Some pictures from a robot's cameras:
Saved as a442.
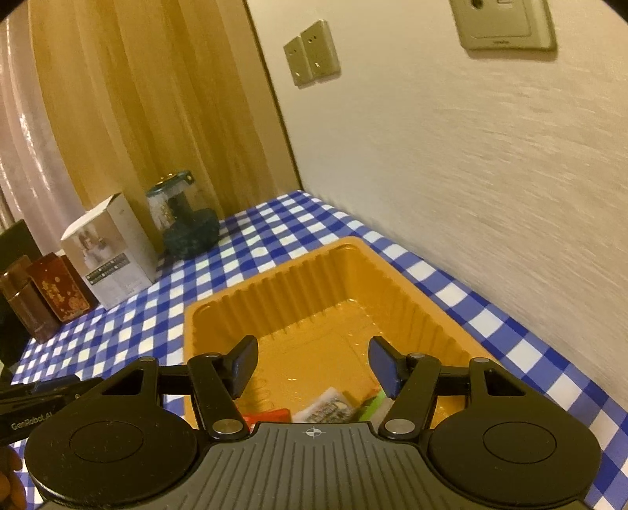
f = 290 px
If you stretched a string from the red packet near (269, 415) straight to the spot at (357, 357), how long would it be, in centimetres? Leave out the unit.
10.1
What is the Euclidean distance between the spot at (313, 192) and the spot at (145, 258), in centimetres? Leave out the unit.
40.0
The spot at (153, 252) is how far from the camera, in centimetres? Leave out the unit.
60.7
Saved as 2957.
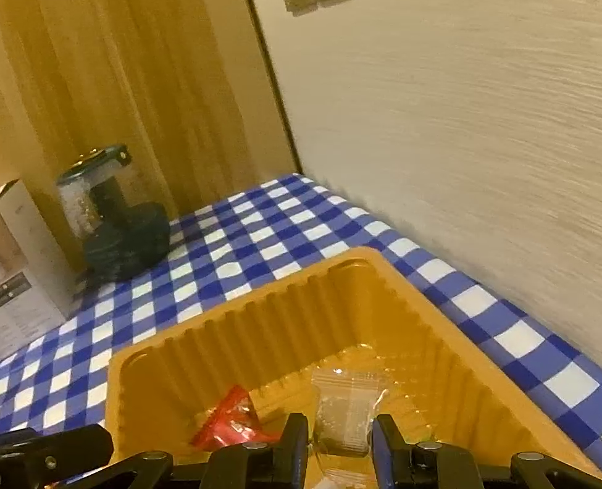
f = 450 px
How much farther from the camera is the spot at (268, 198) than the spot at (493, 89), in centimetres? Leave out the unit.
40.4
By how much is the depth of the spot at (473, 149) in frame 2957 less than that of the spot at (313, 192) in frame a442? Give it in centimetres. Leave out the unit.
34.7
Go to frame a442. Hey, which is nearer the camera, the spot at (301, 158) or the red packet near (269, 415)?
red packet near (269, 415)
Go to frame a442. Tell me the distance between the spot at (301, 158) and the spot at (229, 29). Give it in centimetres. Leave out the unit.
36.2
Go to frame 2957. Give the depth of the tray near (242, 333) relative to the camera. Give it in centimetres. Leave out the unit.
32.6
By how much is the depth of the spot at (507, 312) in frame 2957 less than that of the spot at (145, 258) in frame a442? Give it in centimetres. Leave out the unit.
22.0
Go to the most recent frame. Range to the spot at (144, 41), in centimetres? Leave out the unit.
58.8
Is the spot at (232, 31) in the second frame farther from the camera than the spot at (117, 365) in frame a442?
Yes
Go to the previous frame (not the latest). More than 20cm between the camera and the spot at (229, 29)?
Yes
